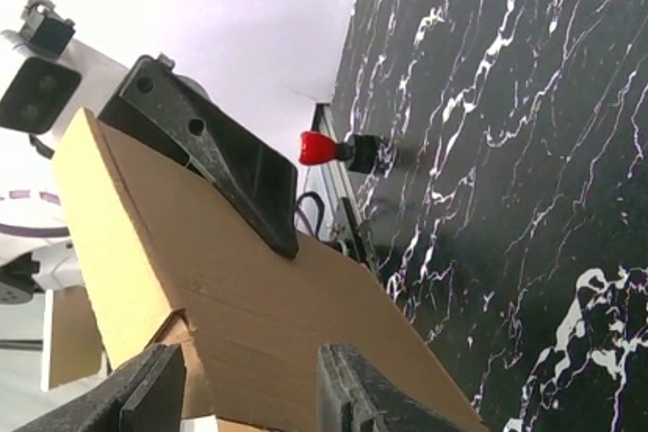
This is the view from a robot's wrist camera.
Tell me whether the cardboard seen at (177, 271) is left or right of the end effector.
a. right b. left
b. left
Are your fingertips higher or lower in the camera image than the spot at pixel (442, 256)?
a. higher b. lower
b. lower
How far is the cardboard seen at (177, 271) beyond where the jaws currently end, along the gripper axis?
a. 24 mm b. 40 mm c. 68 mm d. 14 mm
b. 40 mm
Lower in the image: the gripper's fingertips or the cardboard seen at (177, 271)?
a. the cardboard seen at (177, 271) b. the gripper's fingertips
b. the gripper's fingertips
